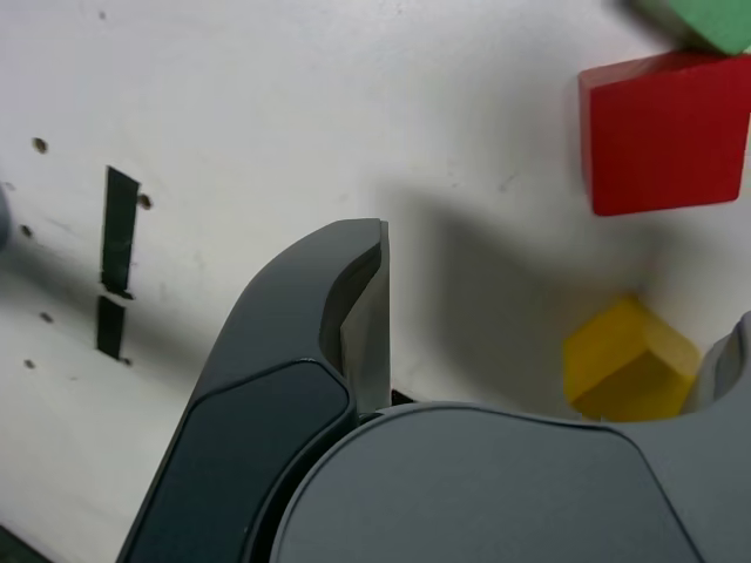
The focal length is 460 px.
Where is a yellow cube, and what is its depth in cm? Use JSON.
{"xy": [631, 368], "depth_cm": 16.8}
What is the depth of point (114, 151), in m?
0.24
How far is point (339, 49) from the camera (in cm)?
18.1
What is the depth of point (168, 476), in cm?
6.3
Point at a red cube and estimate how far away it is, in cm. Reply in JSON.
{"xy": [665, 116], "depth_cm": 13.1}
